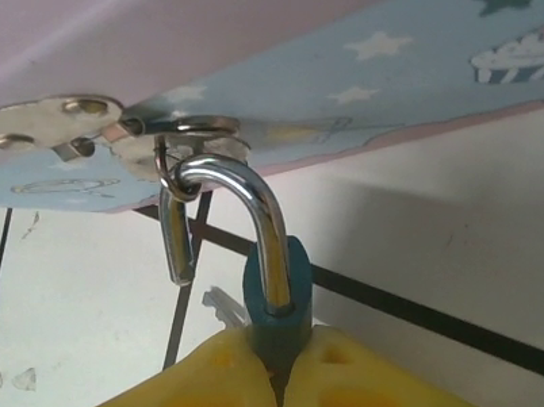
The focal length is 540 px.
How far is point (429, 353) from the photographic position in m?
0.099

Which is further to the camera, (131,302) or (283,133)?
(131,302)

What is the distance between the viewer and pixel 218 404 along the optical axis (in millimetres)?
73

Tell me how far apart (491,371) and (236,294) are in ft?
0.192

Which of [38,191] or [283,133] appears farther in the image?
[38,191]

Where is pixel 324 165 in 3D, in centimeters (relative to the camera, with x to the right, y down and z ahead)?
(1.1, -0.8, 11.5)

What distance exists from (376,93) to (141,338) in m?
0.103

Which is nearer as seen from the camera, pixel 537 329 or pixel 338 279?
pixel 537 329

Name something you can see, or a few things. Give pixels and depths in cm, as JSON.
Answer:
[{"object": "small blue padlock", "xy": [282, 291], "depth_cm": 8.4}]

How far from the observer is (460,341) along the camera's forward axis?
0.312 ft

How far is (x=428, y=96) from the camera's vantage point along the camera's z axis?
0.077m

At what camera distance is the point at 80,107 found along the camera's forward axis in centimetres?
6.2

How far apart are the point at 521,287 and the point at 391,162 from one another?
32 millimetres

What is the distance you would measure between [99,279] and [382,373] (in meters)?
0.108

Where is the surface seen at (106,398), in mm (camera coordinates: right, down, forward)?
(-47, 55, 155)

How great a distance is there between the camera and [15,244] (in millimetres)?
194

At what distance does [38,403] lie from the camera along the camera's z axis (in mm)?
177

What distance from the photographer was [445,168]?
3.88 inches
